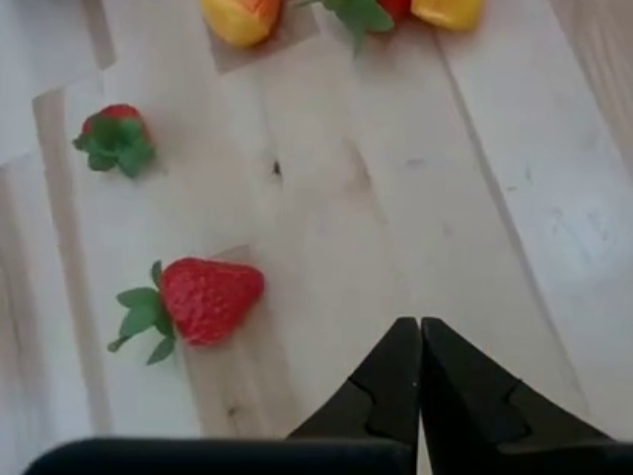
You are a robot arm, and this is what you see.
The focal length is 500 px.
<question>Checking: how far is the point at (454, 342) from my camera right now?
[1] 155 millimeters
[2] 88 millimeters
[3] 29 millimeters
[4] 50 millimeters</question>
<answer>2</answer>
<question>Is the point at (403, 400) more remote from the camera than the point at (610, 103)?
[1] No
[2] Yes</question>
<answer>1</answer>
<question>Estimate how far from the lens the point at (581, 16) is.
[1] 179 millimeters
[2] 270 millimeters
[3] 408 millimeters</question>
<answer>1</answer>
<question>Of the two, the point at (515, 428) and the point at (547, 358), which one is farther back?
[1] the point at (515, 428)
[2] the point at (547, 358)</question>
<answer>2</answer>
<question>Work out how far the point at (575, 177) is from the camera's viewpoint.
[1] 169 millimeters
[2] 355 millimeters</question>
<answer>1</answer>
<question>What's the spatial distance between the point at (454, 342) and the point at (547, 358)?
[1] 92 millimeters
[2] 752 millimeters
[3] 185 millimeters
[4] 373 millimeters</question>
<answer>1</answer>
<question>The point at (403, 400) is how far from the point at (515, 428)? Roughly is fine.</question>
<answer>15 millimeters</answer>
